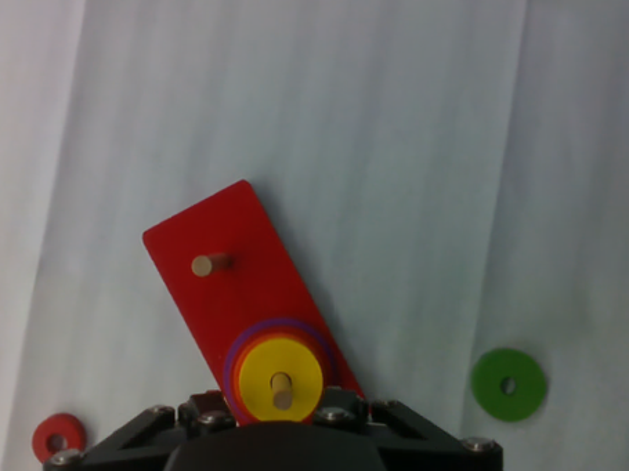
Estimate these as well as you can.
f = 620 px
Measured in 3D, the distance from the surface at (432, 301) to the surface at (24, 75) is 232 mm.
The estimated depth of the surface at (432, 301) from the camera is 312 mm.
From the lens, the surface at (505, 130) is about 317 mm away.
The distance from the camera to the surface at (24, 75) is 306 mm.
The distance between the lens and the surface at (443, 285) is 313 mm.
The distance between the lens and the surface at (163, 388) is 304 mm.
